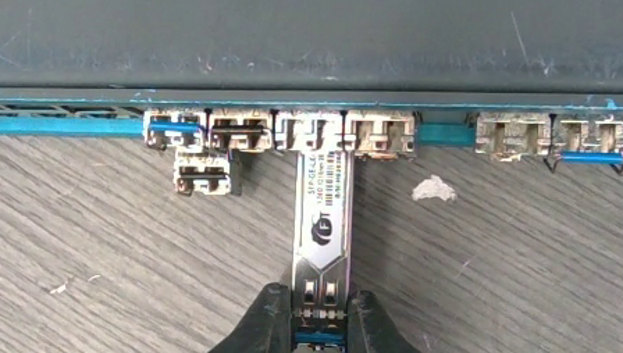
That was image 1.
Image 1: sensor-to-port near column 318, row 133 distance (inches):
5
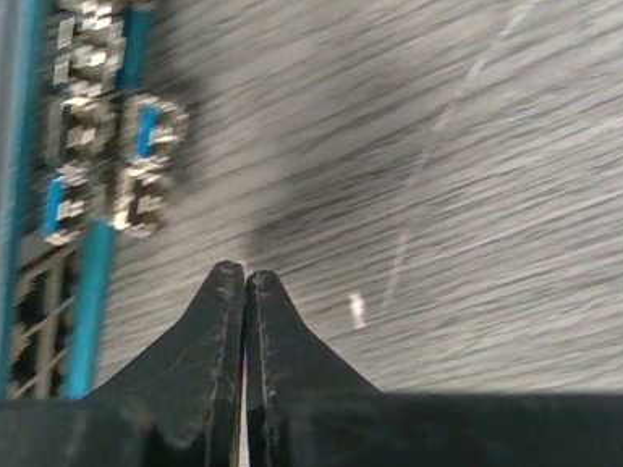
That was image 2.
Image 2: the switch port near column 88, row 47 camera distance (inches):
5
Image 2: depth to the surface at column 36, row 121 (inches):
5
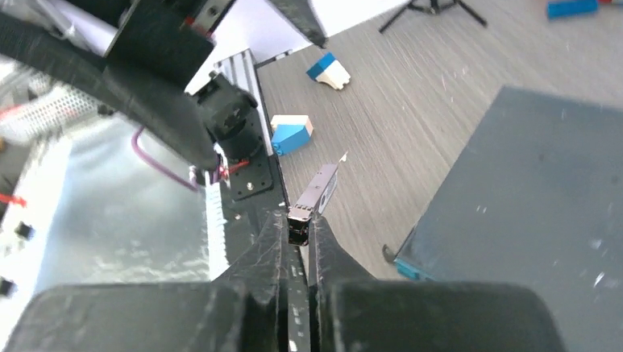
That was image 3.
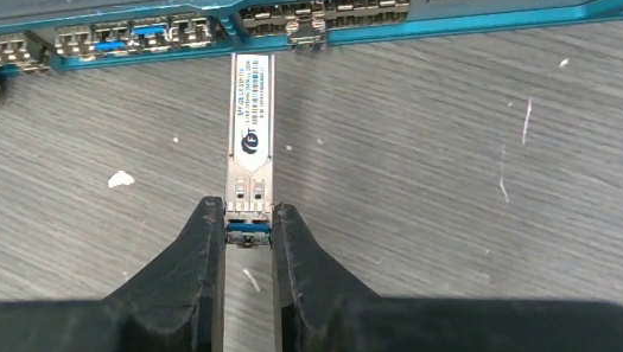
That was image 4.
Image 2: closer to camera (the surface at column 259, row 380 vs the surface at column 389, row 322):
surface at column 259, row 380
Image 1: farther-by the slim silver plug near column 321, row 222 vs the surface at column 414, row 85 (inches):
1
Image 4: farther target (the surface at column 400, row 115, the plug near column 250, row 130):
surface at column 400, row 115
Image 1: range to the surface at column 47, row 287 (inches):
7
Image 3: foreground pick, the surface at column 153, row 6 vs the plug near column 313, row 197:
plug near column 313, row 197
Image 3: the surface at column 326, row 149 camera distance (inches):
22
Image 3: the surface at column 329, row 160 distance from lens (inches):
21
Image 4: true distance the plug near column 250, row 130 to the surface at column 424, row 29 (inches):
3
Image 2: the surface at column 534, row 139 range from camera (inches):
5
